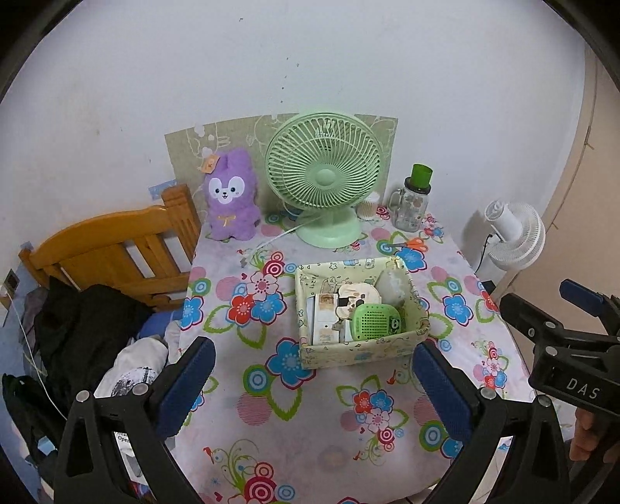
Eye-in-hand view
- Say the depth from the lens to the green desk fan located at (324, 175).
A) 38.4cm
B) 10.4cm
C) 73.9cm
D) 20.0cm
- A)
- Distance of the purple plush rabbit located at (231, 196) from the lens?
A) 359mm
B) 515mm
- B)
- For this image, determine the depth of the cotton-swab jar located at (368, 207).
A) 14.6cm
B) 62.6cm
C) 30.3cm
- B)
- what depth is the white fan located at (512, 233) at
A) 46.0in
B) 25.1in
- B)
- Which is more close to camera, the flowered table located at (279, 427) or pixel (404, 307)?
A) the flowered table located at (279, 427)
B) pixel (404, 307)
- A)
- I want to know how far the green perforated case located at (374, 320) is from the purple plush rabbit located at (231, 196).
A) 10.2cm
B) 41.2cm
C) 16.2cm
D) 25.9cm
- B)
